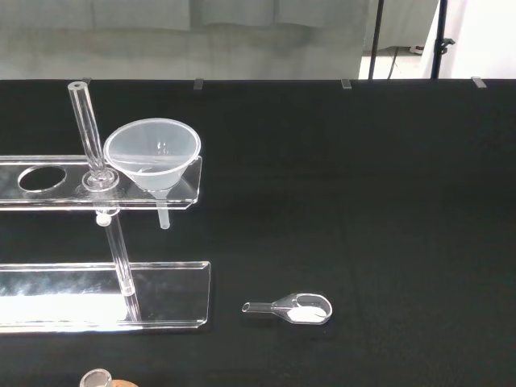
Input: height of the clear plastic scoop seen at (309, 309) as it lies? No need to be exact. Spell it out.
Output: Nineteen millimetres
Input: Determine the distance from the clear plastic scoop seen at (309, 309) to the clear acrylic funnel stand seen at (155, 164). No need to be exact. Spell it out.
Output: Two hundred fifty-four millimetres
